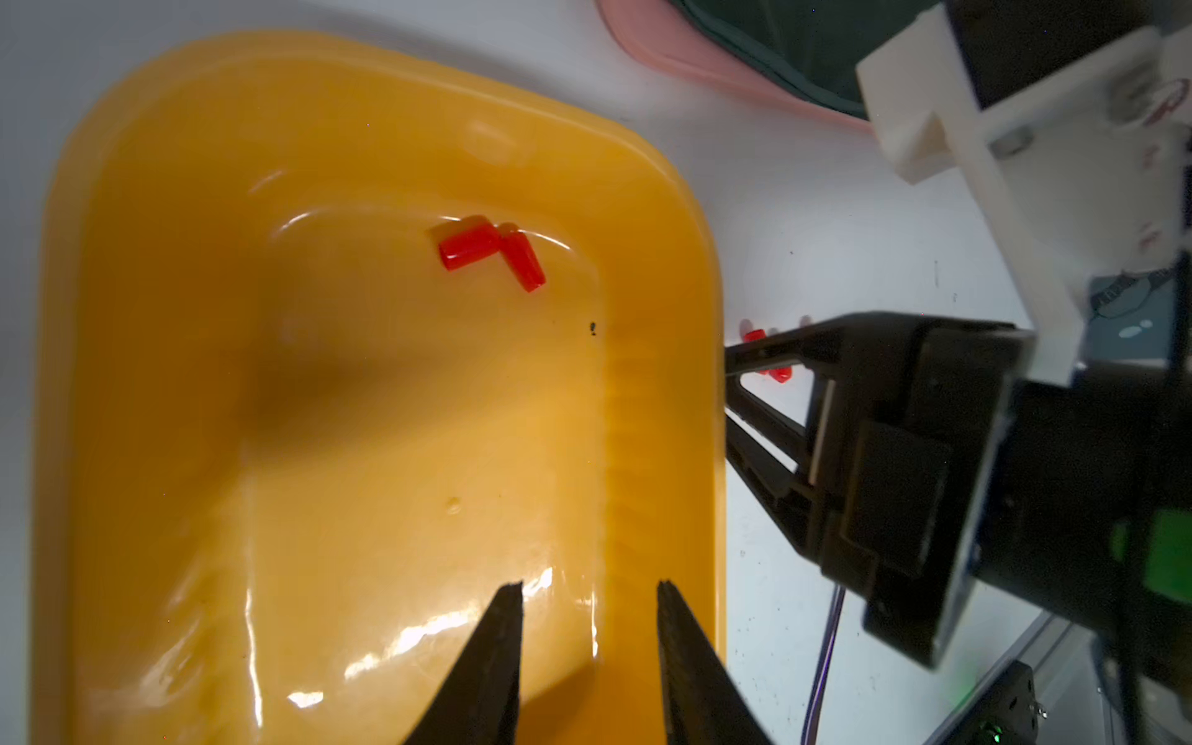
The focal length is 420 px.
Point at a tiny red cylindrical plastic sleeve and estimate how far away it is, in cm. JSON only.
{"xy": [469, 246], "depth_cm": 16.4}
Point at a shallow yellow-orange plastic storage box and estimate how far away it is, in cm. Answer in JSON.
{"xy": [341, 436], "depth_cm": 14.8}
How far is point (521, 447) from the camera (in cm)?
17.7
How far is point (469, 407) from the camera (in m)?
0.168
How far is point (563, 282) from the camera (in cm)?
18.6
